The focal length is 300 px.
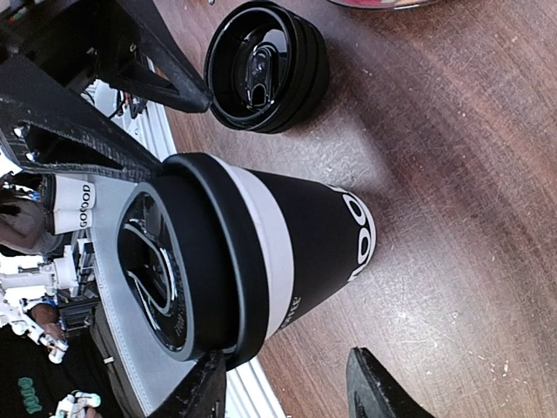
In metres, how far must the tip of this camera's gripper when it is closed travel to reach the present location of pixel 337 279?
0.050

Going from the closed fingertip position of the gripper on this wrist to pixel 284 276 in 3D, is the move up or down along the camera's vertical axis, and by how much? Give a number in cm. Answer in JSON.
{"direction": "up", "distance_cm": 3.2}

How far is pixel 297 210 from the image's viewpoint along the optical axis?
4.32 inches

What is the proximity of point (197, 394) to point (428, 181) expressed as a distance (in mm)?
149

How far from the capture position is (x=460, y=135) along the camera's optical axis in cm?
13.6

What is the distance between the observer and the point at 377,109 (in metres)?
0.168

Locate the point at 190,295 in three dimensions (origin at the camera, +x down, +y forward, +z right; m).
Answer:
(0.025, 0.076, -0.026)

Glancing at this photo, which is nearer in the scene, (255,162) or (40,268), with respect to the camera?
(255,162)

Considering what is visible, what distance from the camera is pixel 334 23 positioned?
18.1 cm

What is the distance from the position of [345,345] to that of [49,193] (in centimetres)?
65.3

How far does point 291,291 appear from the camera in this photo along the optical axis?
0.318ft

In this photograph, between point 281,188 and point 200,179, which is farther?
point 281,188

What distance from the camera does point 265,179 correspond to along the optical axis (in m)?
0.111

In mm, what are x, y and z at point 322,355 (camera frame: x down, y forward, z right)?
(114, 205, 30)

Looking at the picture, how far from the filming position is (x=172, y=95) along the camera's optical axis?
13.5 centimetres

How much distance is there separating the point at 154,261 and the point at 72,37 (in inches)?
4.40

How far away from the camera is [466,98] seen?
13.2 cm

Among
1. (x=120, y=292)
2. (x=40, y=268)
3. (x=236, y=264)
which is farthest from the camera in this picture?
(x=40, y=268)

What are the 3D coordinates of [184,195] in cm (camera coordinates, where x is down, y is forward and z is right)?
(-0.3, 8.8, -3.0)

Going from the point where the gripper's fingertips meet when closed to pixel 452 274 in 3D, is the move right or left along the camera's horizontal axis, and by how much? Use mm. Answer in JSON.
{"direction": "right", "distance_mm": 93}

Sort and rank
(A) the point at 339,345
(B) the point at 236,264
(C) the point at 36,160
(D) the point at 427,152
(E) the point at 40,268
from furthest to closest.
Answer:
1. (E) the point at 40,268
2. (A) the point at 339,345
3. (D) the point at 427,152
4. (C) the point at 36,160
5. (B) the point at 236,264

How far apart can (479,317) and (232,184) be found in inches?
5.86

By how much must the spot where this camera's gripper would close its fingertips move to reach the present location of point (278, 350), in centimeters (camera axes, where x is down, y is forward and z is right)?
(7.0, 14.3, -0.5)

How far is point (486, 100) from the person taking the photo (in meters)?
0.124

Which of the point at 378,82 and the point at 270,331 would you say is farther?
the point at 378,82

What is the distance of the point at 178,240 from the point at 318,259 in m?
0.056

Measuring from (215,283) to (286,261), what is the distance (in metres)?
0.025
